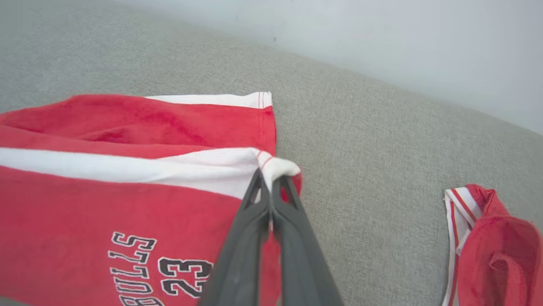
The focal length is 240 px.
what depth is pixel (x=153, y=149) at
It's about 20.1 centimeters away.
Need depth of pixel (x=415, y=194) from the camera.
I'd estimate 23.8 centimeters.
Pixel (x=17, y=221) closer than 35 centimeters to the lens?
yes
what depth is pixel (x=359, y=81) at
Approximately 33.9 centimeters.
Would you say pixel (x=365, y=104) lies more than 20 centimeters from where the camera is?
yes
